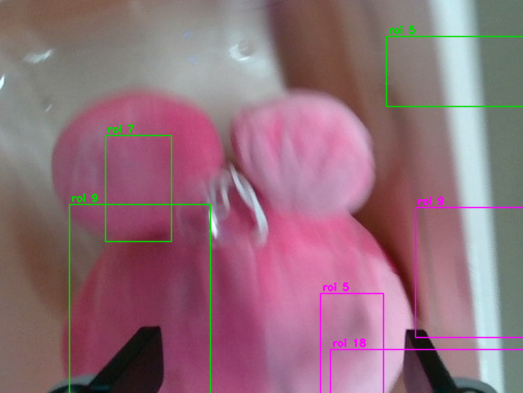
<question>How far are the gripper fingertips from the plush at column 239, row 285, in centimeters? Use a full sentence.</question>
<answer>The gap between the jaw tips and the plush at column 239, row 285 is about 3.5 centimetres.</answer>
